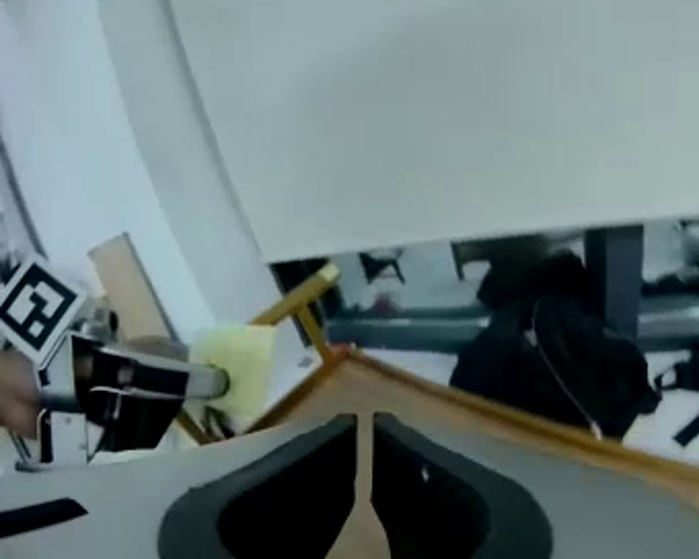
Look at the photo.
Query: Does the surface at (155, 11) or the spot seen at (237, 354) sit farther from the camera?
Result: the surface at (155, 11)
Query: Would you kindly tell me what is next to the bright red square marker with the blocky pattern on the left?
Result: The square marker on the left is black and white, not red, and it is next to a black and silver device.
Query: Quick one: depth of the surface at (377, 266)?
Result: 62.0 in
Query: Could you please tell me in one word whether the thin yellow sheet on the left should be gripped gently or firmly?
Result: Gently
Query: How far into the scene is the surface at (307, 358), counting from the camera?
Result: 40.3 in
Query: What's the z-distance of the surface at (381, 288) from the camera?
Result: 52.8 in
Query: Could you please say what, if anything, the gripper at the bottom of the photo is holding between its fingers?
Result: Nothing
